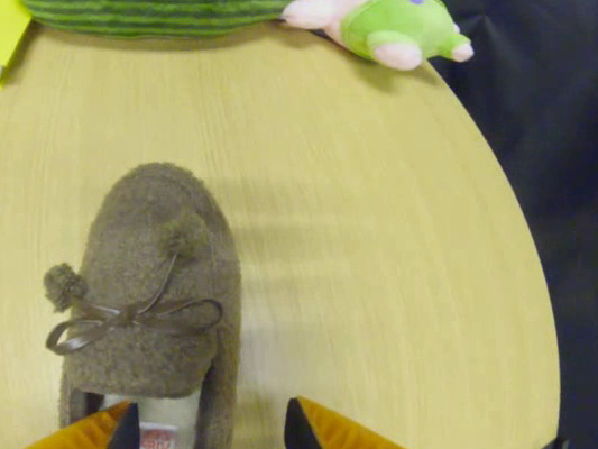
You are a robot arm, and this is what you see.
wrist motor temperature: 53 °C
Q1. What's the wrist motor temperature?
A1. 53 °C

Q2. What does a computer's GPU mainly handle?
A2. Graphics and parallel calculations.

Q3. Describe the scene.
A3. A brown slipper with a thin bow and two pom-poms lies on a pale wooden table with a curved edge. Along the top are a green striped object, a green and pink plush toy and a bit of something yellow. Two orange and black gripper fingers reach in from the bottom, and the area to the right of the table is dark.

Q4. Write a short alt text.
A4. A fuzzy brown slipper with a bow and pom-poms sits on a light wooden table in front of a robot gripper.

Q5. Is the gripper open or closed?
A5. It's open.

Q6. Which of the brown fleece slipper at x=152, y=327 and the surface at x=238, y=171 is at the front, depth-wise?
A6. It looks like the brown fleece slipper at x=152, y=327 is nearer.

